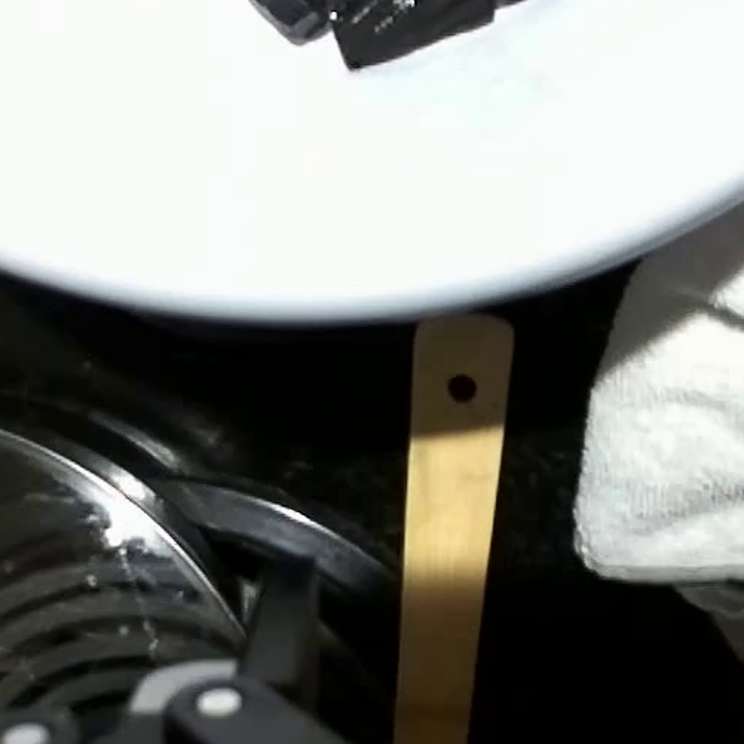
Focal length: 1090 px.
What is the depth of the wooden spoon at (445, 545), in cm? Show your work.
True span ≈ 2.7 cm
Edges: (402, 541), (494, 550)
Span in pixels = √((494 − 402)² + (550 − 541)²) = 92 px
Distance from the camera = focal length × true span ÷ span in pixels = 1090 × 2.7 ÷ 92 = 32.0 cm
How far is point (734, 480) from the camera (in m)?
0.263
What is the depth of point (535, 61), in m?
0.229
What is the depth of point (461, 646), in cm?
32.5
